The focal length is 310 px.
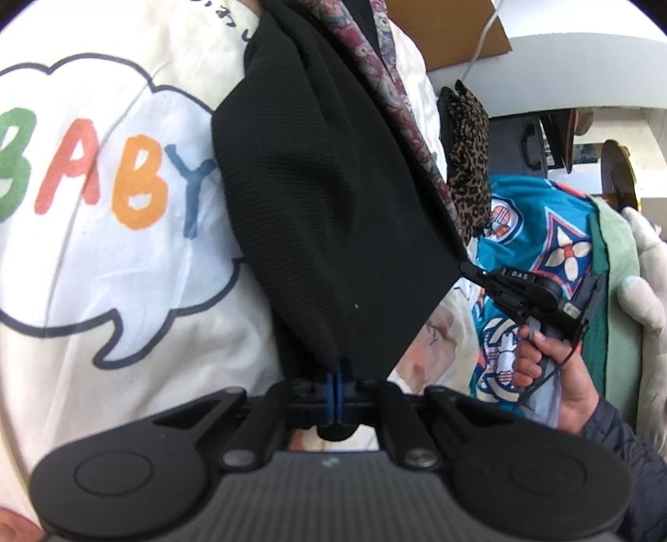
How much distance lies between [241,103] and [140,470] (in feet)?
0.517

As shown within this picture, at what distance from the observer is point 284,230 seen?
0.461ft

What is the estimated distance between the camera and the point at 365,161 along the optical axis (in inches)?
9.08

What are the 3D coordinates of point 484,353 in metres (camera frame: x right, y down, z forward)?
(0.331, 0.129, 0.595)

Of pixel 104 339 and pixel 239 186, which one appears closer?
pixel 104 339

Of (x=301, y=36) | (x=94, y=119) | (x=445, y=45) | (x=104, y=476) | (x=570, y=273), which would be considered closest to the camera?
(x=104, y=476)

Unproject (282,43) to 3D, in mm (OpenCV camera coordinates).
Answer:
(-32, -166, 152)

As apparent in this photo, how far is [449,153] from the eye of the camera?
47.9cm

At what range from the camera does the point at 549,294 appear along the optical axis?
0.276 m

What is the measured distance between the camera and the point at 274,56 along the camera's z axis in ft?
0.482

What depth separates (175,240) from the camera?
4.99 inches

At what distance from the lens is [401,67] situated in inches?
15.54

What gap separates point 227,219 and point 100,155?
0.075 m

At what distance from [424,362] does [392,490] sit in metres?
0.321

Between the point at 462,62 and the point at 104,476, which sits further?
the point at 462,62

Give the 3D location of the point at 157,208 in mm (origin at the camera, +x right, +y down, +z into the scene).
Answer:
(-78, -38, 120)

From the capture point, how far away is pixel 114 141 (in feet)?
0.327

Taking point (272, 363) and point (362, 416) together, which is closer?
point (362, 416)

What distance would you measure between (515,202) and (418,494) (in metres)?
0.769

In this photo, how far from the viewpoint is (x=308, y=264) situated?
148mm

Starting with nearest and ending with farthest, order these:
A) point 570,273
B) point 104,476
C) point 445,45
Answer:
point 104,476, point 445,45, point 570,273

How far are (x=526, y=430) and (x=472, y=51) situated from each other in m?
0.678

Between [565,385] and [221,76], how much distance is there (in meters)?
0.417
